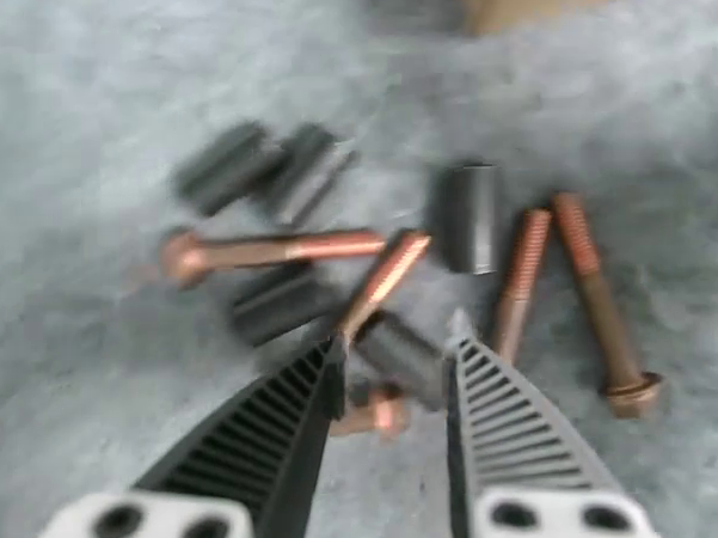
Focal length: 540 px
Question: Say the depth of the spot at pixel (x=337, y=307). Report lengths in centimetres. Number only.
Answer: 19.1

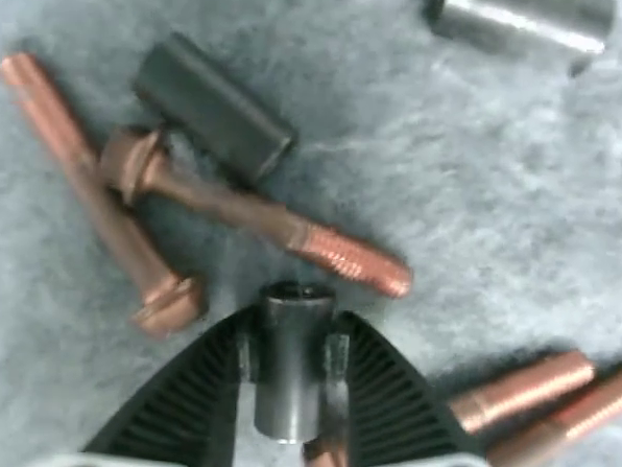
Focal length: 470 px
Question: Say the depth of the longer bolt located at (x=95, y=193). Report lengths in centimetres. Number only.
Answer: 11.4

